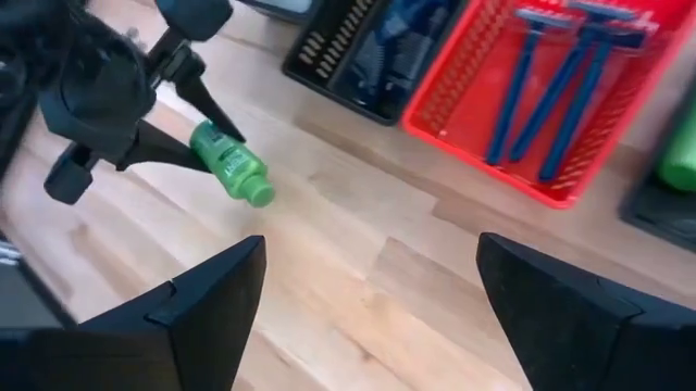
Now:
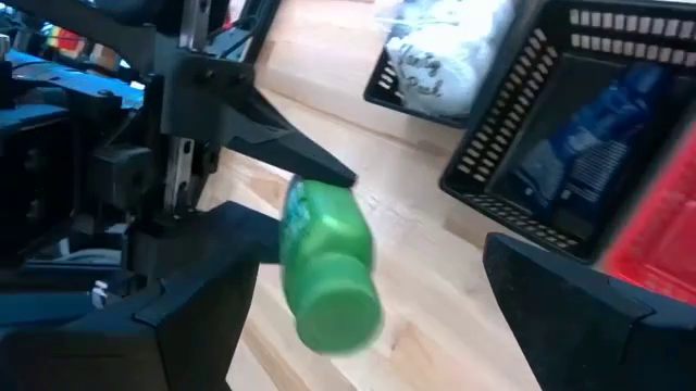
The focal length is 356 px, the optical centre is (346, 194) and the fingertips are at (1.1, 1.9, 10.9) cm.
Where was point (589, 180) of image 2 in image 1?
[405, 71]
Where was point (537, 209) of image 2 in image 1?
[368, 98]
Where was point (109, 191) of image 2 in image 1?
out of view
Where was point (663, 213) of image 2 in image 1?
[451, 75]
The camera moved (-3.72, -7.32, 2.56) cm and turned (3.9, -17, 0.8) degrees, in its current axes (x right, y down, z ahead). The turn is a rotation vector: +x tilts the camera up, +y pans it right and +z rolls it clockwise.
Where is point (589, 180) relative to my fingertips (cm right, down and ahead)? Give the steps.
Match in image 1: (405, 71)
Lens distortion: small
Without the rotation = (405, 71) rotated by (-3.9, 17, -0.8) degrees = (518, 85)
Parallax in y = 85 − 180 = -95 px
Pixels from centre = 85 − 194 = -109 px
Depth = (focal length × move down − pixels from centre × move ahead) / parallax = (356 × (-7.32) − (-109) × 2.56) / (-95) = (-2605.92 − (-279.04)) / (-95) = -2326.88 / (-95) = 24.5 cm
Right of the camera ≈ 17.0 cm
Down from the camera ≈ -0.9 cm
Offset = (right, down, depth) − fingertips = (17.0, -0.9, 24.5) − (1.1, 1.9, 10.9) = (15.9, -2.8, 13.6) cm
Would closing now pinch that exact spot? no
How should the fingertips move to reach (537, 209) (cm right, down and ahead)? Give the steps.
Match in image 1: (368, 98)
Lens distortion: small
Without the rotation = (368, 98) rotated by (-3.9, 17, -0.8) degrees = (477, 117)
Parallax in y = 117 − 209 = -92 px
Pixels from centre = 117 − 194 = -77 px
Depth = (focal length × move down − pixels from centre × move ahead) / parallax = (356 × (-7.32) − (-77) × 2.56) / (-92) = (-2605.92 − (-197.12)) / (-92) = -2408.8 / (-92) = 26.2 cm
Right of the camera = (x − centre x) × depth / focal length = (537 − 346) × 26.2 / 356 = 14.1 cm
Down from the camera = (y − centre y) × depth / focal length = (209 − 194) × 26.2 / 356 = 1.1 cm
Offset = (right, down, depth) − fingertips = (14.1, 1.1, 26.2) − (1.1, 1.9, 10.9) = (13.0, -0.8, 15.3) cm
Would closing now pinch that exact spot? no
